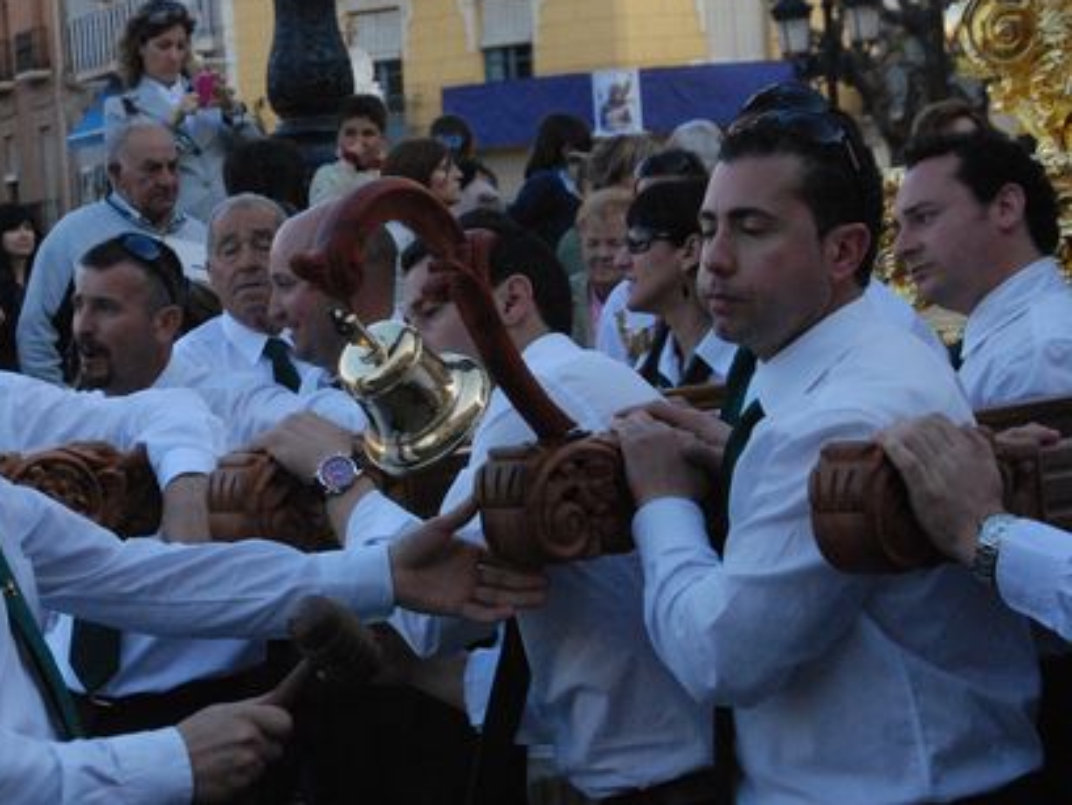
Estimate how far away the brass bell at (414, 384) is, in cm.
447.7
